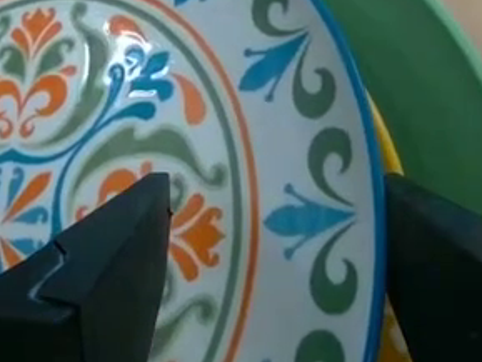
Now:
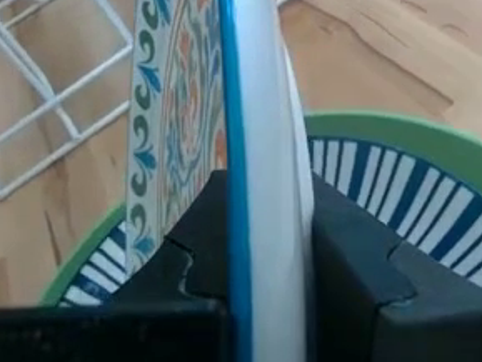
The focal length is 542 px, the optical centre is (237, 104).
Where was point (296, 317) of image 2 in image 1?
moved
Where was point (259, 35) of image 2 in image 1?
moved
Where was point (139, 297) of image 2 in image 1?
on the gripper
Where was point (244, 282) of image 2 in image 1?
on the gripper
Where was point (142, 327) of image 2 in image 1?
on the gripper
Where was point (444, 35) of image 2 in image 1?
out of view
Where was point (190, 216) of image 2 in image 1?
on the gripper
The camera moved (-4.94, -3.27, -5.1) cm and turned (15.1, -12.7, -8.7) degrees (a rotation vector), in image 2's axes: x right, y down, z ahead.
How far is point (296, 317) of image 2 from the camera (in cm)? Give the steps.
Same point in image 1: it moved, so can't triangulate
Depth: about 6.7 cm
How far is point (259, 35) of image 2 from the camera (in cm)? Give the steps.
Same point in image 1: it moved, so can't triangulate
Depth: about 8.0 cm
